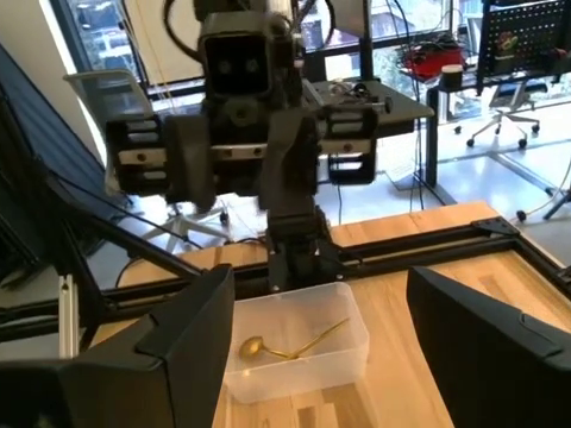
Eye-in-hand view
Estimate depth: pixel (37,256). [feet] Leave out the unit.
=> 8.4
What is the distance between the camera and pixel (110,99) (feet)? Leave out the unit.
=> 6.7
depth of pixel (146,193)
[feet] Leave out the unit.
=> 0.9
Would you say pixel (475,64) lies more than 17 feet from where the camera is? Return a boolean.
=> false
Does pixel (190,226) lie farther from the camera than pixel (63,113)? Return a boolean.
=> false
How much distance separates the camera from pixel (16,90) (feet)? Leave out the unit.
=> 8.4
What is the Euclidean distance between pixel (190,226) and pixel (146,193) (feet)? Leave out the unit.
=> 7.3
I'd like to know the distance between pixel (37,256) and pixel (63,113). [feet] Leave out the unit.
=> 3.7
